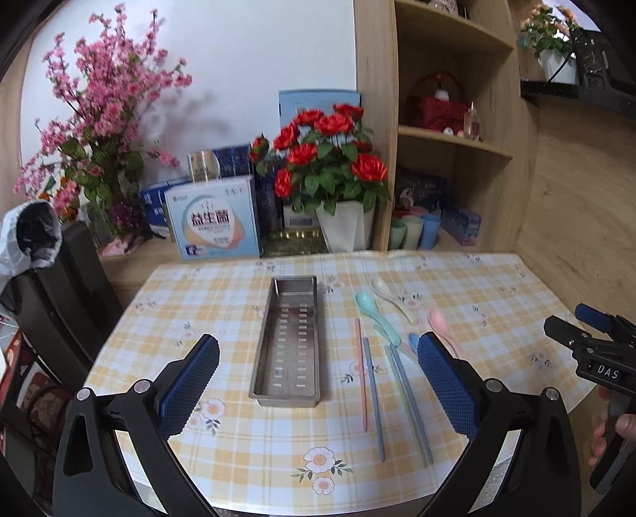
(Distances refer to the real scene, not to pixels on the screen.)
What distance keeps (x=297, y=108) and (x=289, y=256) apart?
0.500 meters

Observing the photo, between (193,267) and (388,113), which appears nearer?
(388,113)

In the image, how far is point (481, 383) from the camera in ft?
0.220

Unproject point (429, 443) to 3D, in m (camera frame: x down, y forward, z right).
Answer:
(0.249, 0.244, 0.158)

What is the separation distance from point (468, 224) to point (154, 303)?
0.996 metres

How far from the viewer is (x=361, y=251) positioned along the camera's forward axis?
26.79 inches

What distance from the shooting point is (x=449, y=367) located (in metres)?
0.081

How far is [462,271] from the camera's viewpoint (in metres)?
0.608

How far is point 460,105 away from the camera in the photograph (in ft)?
1.982

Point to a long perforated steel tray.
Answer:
[287, 342]

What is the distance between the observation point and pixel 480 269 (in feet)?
2.000

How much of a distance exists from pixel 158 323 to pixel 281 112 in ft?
2.394

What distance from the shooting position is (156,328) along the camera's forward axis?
0.435 m

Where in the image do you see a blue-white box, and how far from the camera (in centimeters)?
(214, 218), 67.5 centimeters

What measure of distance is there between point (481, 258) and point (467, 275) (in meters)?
0.144

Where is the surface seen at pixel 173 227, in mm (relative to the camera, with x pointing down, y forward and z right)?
(-116, 671, -450)

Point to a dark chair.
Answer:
(59,286)

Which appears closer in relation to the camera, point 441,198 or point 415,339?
point 415,339

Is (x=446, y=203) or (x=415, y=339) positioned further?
(x=446, y=203)

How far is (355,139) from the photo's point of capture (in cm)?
48.7
